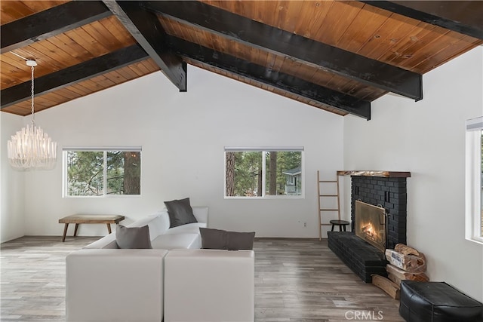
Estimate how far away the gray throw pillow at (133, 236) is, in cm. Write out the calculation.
Opposite edges: (115, 236), (150, 237)
True span ~ 37.2 cm
Span in the image = sqrt((150 - 115)**2 + (237 - 236)**2) = 35 px
Focal length ~ 300 px
Depth = focal length * true span / span in the image = 300 * 37.2 / 35 = 318.9 cm
